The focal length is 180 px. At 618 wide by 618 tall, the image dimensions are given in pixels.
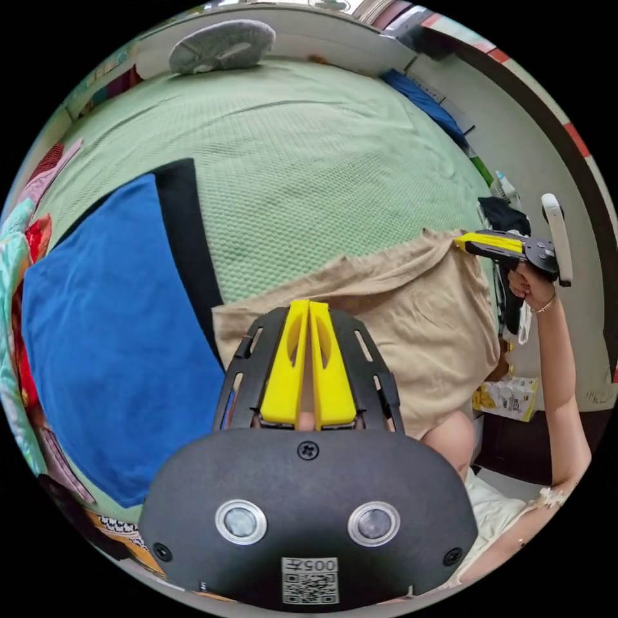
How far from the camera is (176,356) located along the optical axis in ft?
0.396

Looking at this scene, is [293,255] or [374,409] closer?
[374,409]

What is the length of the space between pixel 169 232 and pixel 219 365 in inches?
5.39

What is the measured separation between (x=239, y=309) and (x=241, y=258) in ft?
0.186

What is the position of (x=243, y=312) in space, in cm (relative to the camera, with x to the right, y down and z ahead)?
(-6.6, 0.0, 16.6)

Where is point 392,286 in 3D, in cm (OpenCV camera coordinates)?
(11.4, -3.7, 24.1)

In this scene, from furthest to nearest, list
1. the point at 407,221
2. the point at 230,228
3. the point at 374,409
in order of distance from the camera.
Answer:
the point at 407,221 → the point at 230,228 → the point at 374,409

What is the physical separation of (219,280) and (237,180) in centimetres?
13.5

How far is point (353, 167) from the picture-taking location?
0.236 metres

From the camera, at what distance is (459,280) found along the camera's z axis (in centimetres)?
28.6

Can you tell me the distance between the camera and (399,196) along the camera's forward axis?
0.266 meters

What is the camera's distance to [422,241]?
267 millimetres

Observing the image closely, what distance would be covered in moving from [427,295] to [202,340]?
31.4 centimetres

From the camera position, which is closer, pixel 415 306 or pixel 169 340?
pixel 169 340

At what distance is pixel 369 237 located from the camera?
9.31 inches

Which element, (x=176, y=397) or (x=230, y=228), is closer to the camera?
(x=176, y=397)

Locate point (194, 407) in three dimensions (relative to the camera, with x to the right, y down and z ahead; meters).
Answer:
(-0.099, 0.079, 0.120)

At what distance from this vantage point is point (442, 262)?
0.908ft

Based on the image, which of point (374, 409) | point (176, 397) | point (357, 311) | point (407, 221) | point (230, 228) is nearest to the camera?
point (374, 409)

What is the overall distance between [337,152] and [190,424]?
1.340 ft

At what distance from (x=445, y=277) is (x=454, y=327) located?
9.2cm

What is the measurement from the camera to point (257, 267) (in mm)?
184

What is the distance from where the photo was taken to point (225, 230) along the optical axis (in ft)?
0.567
